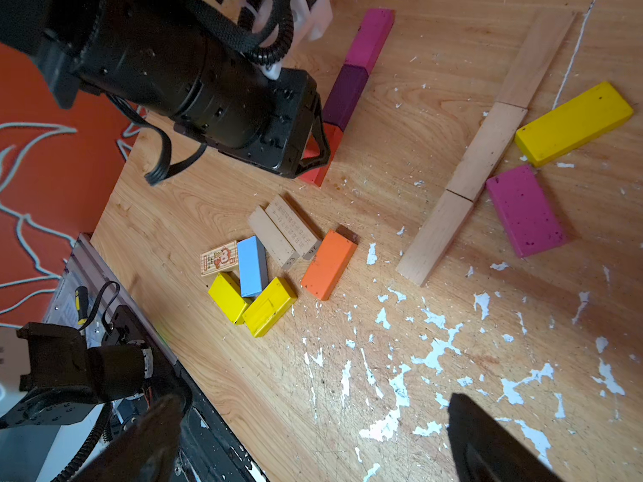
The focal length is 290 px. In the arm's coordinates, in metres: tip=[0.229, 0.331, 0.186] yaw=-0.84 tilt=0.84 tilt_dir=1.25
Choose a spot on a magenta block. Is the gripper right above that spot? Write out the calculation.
Magenta block: at (525, 211)
Where the gripper would land: (413, 359)
Gap right in the image ≈ 0.089 m
Gap up in the image ≈ 0.103 m
Image right, in the arm's axes = (cos(yaw), sin(yaw)) = (cos(-0.84), sin(-0.84)) = (0.667, -0.745)
Image up, in the arm's axes = (-sin(yaw), cos(yaw)) = (0.745, 0.667)
Move = gap right × image right + gap up × image up = 0.089 × (0.667, -0.745) + 0.103 × (0.745, 0.667) = (0.136, 0.002) m
New position = tip + move = (0.229, 0.331) + (0.136, 0.002) = (0.365, 0.333) m
Length of the move = √(0.136² + 0.002²) = 0.136 m
Lined up (within 0.02 m)? 0.136 ≥ 0.02, so no
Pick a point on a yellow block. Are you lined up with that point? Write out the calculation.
Yellow block: at (573, 124)
Where the gripper would land: (413, 359)
Gap right in the image ≈ 0.125 m
Gap up in the image ≈ 0.158 m
Image right, in the arm's axes = (cos(yaw), sin(yaw)) = (cos(-0.84), sin(-0.84)) = (0.667, -0.745)
Image up, in the arm's axes = (-sin(yaw), cos(yaw)) = (0.745, 0.667)
Move = gap right × image right + gap up × image up = 0.125 × (0.667, -0.745) + 0.158 × (0.745, 0.667) = (0.201, 0.012) m
New position = tip + move = (0.229, 0.331) + (0.201, 0.012) = (0.430, 0.343) m
Length of the move = √(0.201² + 0.012²) = 0.201 m
Lined up (within 0.02 m)? 0.201 ≥ 0.02, so no
